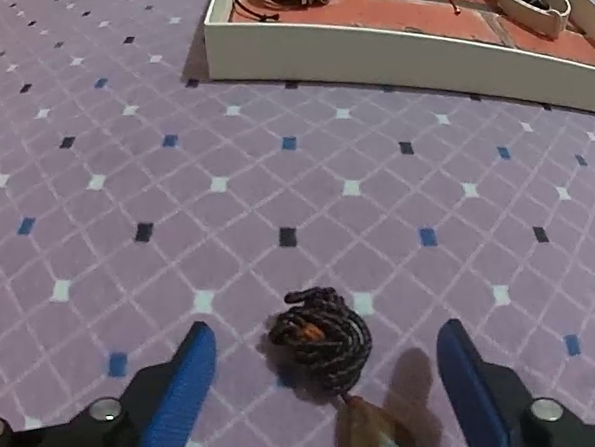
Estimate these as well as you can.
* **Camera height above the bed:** 12.8 centimeters
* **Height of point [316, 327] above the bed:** 1.6 centimeters
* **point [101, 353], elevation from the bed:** 0.0 centimeters
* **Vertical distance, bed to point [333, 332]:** 1.6 centimeters
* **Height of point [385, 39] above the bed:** 2.7 centimeters
